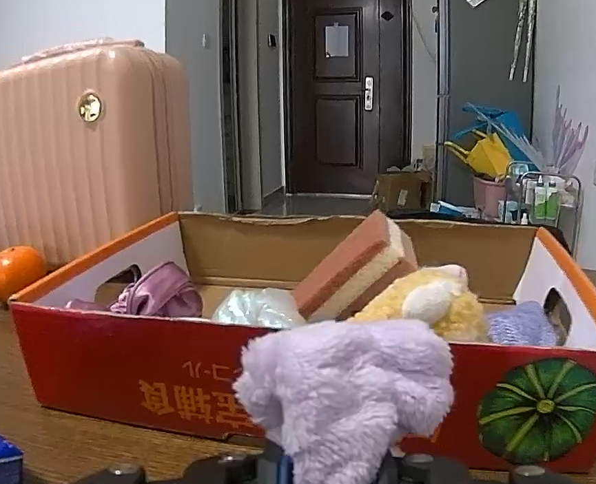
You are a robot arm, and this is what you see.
Q: What is the distance between the camera and the spot at (205,144)?
A: around 328cm
Q: What is the distance between the camera and the spot at (411,84)?
A: around 443cm
Q: What is the distance between the camera and the spot at (376,93)?
A: around 453cm
Q: What is the distance between the camera and the spot at (531,30)?
A: around 252cm
Q: What is the distance between the camera and the spot at (325,70)?
A: around 457cm
Q: What is the distance between the camera and the spot at (473,372)?
A: around 20cm
Q: Give me the range from the camera to the spot at (43,75).
A: around 45cm
Q: Between the spot at (473,372) and the spot at (531,30), how far is it?
A: around 291cm
